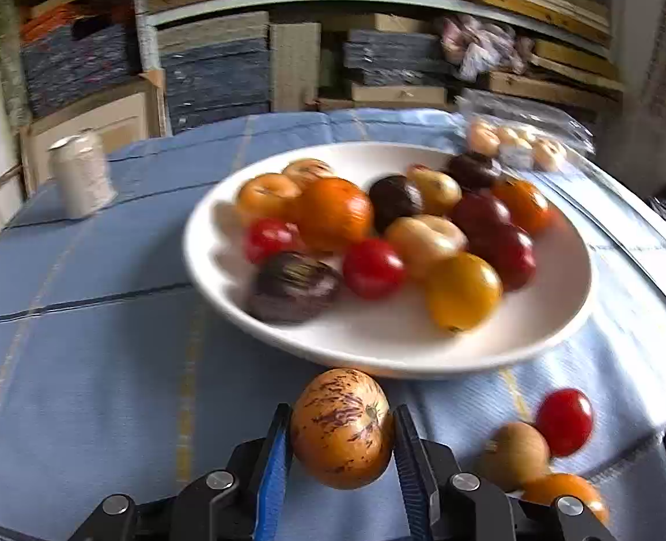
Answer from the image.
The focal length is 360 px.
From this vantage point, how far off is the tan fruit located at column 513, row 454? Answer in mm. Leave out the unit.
105
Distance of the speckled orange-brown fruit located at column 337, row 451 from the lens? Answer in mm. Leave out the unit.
92
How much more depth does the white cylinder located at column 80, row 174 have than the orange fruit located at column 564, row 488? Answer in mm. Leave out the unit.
200
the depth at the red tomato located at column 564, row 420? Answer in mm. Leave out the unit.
113
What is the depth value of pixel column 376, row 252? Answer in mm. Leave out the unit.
176
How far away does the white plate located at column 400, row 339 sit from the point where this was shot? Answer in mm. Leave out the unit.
167
